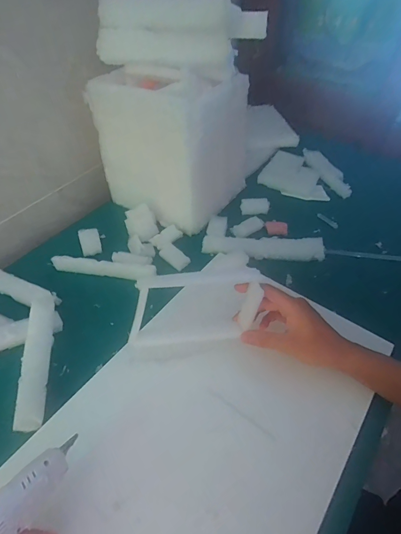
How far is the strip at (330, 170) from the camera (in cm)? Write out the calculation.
Endpoints: (304, 148), (350, 195)
Real size ≈ 14.9 cm
Size in pixels = √((350 - 304)² + (195 - 148)²) = 66 px
Focal length ≈ 330 px
Depth = focal length · real size / size in pixels = 330 · 14.9 / 66 = 74.5 cm
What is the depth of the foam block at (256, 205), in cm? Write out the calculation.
Endpoints: (240, 207), (269, 206)
Real size ≈ 6.0 cm
Size in pixels = √((269 - 240)² + (207 - 206)²) = 29 px
Depth = focal length · real size / size in pixels = 330 · 6.0 / 29 = 68.3 cm
